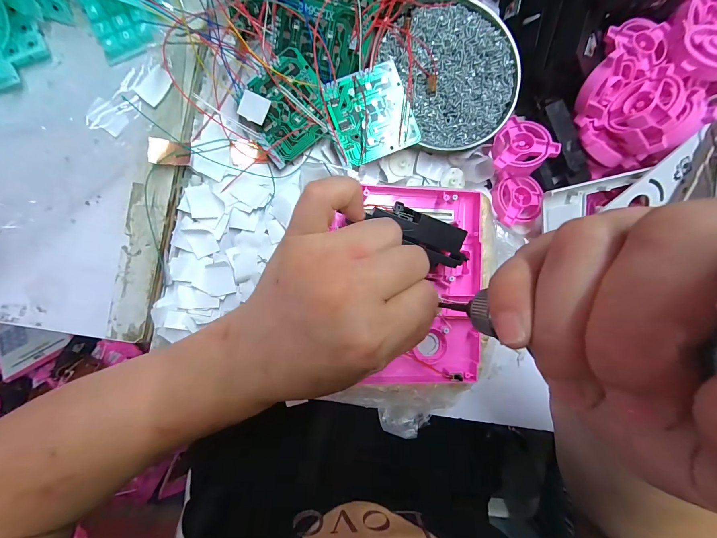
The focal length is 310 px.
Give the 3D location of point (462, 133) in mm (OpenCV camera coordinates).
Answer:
(98, -127, 288)

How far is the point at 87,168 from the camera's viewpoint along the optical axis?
0.254m

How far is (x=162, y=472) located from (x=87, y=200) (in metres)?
0.732

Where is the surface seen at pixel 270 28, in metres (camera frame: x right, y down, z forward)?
(-0.073, -0.199, 0.253)

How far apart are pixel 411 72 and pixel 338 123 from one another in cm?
9.0

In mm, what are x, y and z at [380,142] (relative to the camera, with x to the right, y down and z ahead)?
(19, -110, 265)

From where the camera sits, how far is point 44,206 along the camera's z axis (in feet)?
0.802

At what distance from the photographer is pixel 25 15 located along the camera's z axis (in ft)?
0.767

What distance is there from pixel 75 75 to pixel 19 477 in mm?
290

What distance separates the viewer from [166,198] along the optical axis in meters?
0.259

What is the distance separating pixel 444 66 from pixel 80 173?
33.0 centimetres

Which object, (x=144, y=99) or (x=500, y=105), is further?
(x=500, y=105)

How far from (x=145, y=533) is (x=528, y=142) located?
1.117 metres

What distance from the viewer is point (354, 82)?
259mm

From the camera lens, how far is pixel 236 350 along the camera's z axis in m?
0.156

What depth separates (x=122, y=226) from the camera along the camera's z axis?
0.840 feet

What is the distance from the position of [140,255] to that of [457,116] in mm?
310

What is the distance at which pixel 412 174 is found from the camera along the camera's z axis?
29.3 cm

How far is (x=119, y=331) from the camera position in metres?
0.257

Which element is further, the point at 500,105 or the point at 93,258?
the point at 500,105
